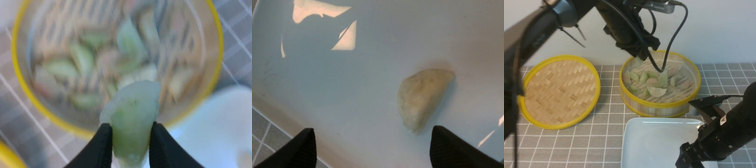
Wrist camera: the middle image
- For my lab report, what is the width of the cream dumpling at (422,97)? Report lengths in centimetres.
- 3.5 centimetres.
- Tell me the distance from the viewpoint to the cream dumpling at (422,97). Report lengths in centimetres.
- 17.0 centimetres.
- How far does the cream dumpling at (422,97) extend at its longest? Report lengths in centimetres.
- 5.2 centimetres.
